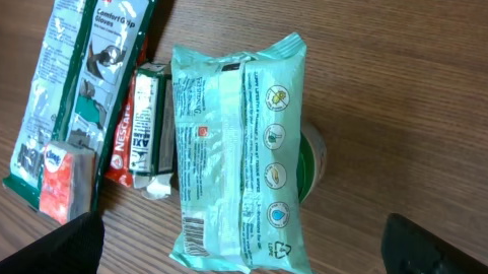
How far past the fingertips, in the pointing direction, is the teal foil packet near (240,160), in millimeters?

71 mm

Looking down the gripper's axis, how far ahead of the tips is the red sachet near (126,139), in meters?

0.202 m

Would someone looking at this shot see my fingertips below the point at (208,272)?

no

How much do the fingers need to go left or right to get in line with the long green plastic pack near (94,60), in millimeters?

148 mm to the left

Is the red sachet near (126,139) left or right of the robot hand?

left

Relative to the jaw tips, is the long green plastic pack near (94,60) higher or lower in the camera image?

higher

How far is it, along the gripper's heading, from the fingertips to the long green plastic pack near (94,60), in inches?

9.6 in

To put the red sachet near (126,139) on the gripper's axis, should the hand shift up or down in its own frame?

down

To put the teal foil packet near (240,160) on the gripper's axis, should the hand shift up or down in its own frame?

down

